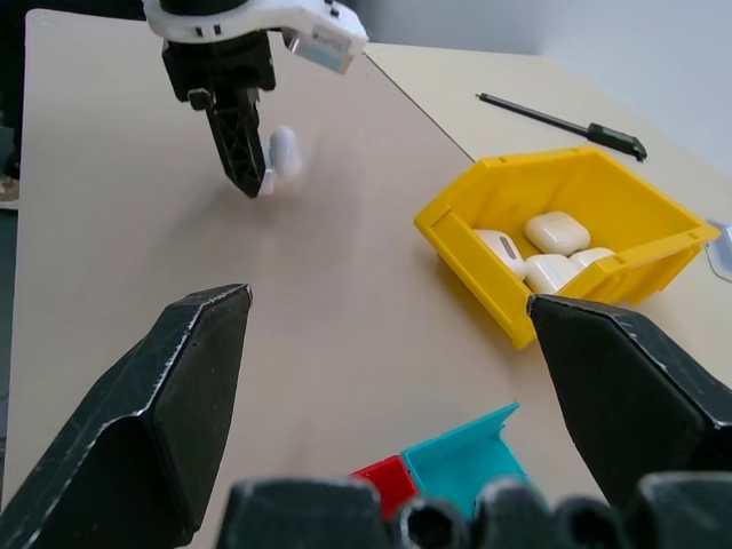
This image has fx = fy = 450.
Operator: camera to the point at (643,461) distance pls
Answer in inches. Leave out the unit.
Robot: 2.6
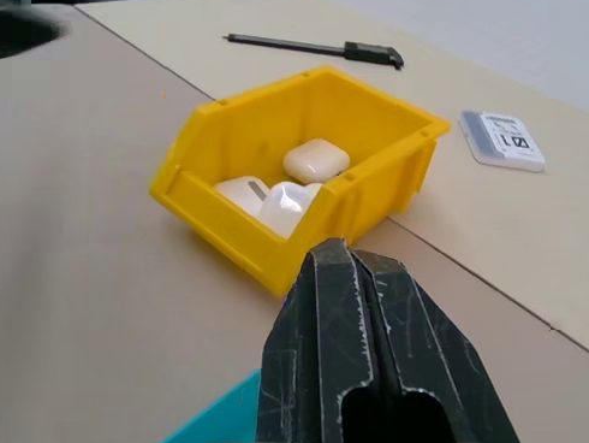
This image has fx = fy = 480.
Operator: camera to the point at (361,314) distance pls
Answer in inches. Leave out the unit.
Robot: 2.6
